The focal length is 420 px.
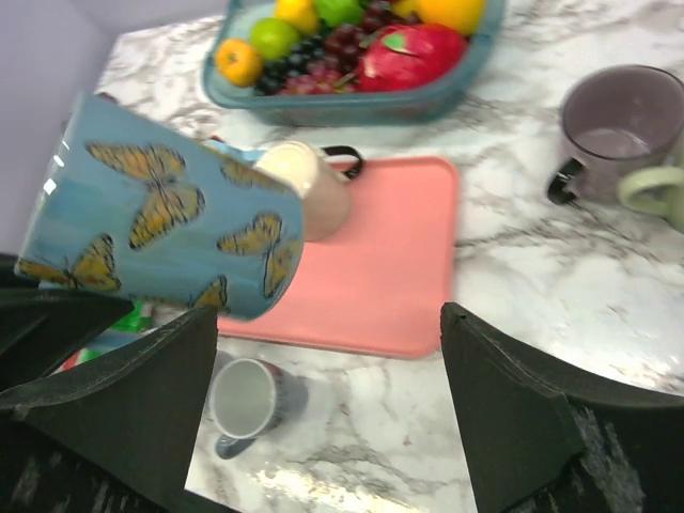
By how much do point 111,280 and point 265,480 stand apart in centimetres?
33.2

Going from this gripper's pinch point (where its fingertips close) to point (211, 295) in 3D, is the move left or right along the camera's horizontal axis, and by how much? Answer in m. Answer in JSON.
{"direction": "left", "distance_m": 0.058}

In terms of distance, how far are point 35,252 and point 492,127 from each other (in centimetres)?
43.8

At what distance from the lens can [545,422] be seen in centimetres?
7.2

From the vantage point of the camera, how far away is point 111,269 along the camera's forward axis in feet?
0.570

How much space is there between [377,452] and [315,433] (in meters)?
0.067

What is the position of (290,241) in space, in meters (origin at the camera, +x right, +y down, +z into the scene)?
(-0.028, -0.009, 0.215)

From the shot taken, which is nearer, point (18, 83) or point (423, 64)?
point (423, 64)

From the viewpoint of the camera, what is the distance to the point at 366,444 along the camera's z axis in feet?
1.321

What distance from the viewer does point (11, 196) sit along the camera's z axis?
2.331 ft

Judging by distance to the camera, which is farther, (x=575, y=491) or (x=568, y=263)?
(x=568, y=263)

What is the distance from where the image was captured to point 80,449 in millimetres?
73

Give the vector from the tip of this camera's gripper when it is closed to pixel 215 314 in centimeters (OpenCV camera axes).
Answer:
(-4.0, 0.0, -0.1)

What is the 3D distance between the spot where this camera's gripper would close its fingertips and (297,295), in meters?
0.337

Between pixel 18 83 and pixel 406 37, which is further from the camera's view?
pixel 18 83

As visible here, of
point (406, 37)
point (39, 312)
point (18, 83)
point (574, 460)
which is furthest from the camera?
point (18, 83)

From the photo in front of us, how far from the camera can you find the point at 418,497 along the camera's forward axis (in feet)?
1.218

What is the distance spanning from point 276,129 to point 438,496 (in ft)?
1.571

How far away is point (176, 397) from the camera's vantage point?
0.371 ft

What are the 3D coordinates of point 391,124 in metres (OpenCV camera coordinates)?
(0.057, -0.164, 0.511)

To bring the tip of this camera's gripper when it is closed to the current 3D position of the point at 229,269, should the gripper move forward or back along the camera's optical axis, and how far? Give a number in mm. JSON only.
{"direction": "forward", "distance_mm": 49}

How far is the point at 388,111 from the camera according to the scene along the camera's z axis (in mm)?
479

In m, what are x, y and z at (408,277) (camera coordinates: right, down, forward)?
(0.067, 0.019, 0.439)

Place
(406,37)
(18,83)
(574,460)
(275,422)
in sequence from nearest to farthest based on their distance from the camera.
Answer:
(574,460), (275,422), (406,37), (18,83)

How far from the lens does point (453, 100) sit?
0.472 metres

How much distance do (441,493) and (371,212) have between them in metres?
0.289

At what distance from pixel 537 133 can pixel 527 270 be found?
0.503 feet
